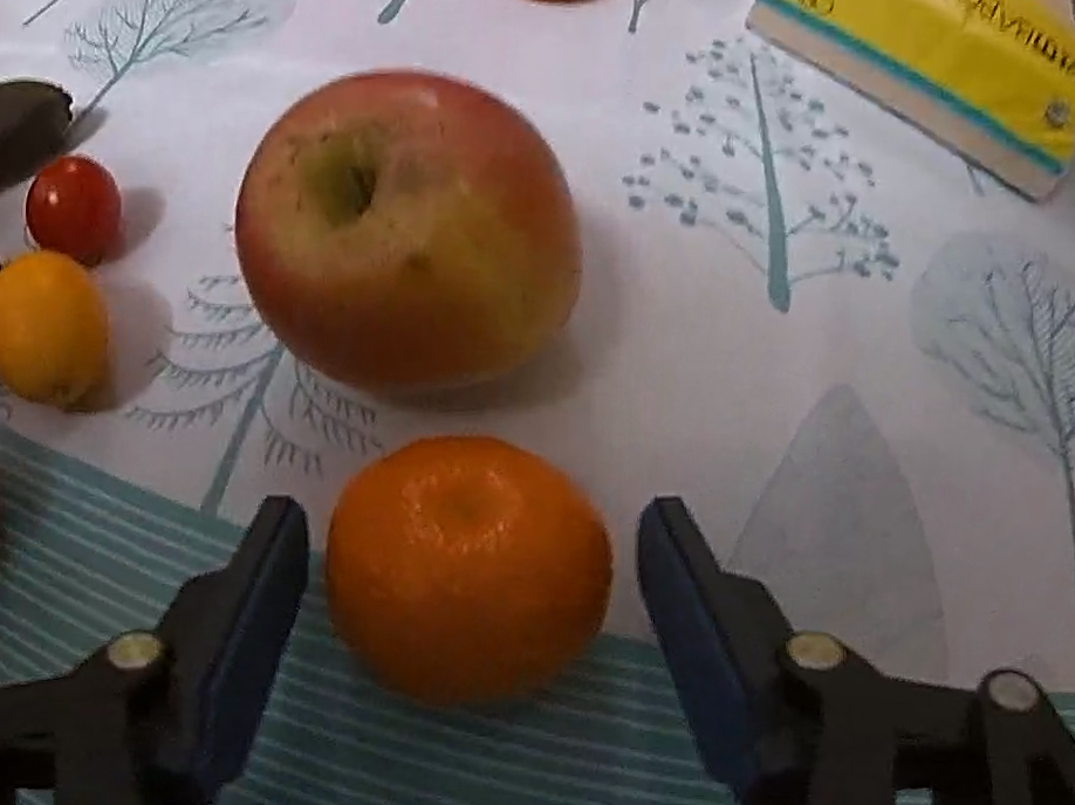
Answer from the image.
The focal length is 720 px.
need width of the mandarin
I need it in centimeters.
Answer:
About 4.5 centimetres.
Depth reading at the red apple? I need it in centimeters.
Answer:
Approximately 11.4 centimetres.
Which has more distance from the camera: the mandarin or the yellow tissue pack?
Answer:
I'd go with the yellow tissue pack.
